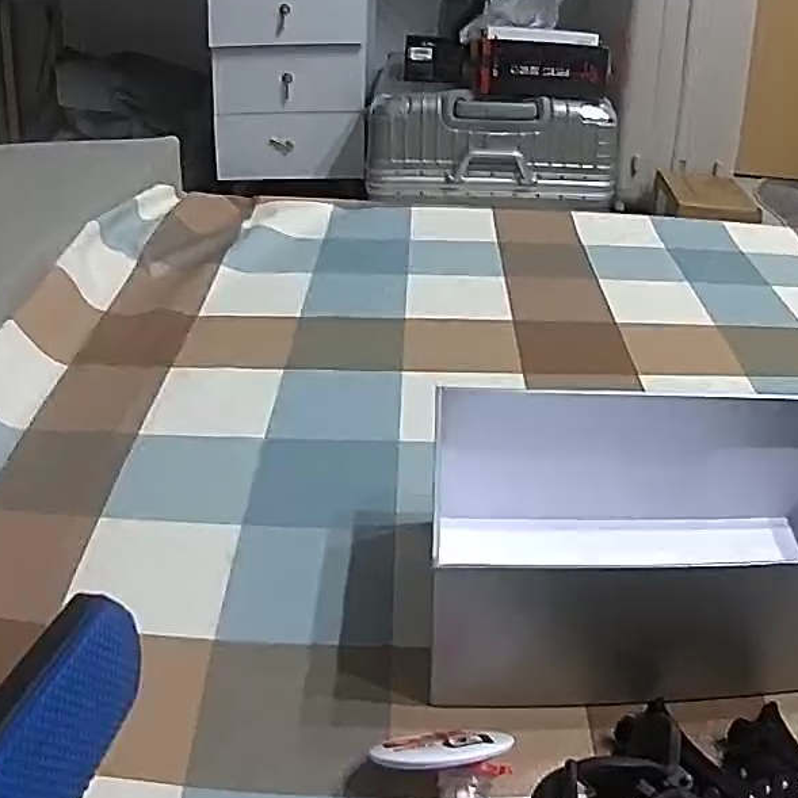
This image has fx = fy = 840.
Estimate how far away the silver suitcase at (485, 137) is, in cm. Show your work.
Actual size ≈ 47.0 cm
Opposite edges: (367, 133), (616, 143)
Size in pixels = sqrt((616 - 367)^2 + (143 - 133)^2) = 249 px
Distance from the camera = focal length * actual size / size in pixels = 840 * 47.0 / 249 = 158.6 cm
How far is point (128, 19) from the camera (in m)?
1.91
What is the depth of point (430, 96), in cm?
150.2
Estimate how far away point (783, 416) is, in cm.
31.8
